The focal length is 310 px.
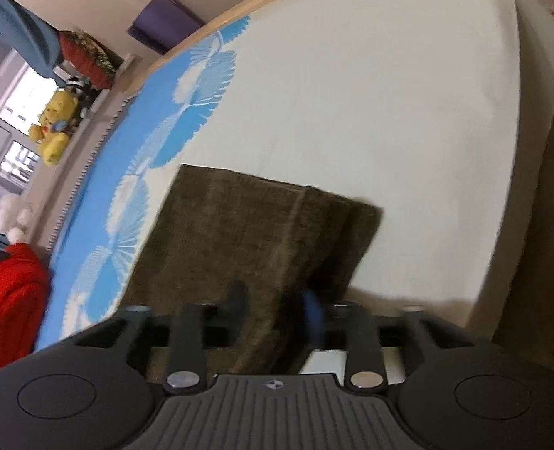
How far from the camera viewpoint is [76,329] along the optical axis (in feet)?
1.61

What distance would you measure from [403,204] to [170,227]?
0.21 meters

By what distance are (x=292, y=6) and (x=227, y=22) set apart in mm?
216

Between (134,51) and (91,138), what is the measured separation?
1.511 feet

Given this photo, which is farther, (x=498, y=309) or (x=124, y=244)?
(x=124, y=244)

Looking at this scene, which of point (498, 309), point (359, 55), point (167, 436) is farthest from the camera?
point (359, 55)

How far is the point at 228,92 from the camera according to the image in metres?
0.40

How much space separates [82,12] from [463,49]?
156.8 cm

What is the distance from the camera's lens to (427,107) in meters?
0.17

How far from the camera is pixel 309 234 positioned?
0.477 ft

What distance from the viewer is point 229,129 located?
0.35 m

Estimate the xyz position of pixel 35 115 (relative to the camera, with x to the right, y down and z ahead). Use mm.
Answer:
(-1706, -762, 1599)

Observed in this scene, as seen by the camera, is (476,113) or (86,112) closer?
(476,113)

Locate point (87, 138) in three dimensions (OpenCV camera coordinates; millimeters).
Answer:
(-878, -396, 1204)

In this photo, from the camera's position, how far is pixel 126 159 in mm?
687

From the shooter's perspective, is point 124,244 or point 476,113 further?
point 124,244

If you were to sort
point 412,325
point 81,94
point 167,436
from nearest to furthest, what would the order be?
point 167,436, point 412,325, point 81,94

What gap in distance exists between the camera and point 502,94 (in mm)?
136

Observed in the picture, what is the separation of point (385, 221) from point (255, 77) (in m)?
0.29

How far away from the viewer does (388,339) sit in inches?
3.48

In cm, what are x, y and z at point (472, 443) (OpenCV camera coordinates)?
(3.3, 3.8, 3.5)

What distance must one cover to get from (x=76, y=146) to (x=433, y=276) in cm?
149.3

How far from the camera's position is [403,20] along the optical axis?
0.716 ft
